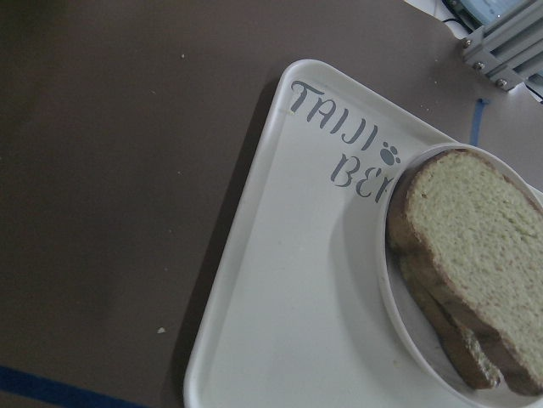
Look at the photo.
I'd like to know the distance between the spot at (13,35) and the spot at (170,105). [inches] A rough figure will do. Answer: 4 inches
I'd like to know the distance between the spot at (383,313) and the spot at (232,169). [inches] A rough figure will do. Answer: 6 inches
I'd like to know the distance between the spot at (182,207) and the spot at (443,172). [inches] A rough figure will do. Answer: 7 inches
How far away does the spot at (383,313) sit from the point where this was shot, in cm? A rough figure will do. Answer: 28 centimeters
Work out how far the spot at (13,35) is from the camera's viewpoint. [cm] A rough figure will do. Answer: 22 centimeters
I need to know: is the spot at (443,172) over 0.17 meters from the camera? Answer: yes
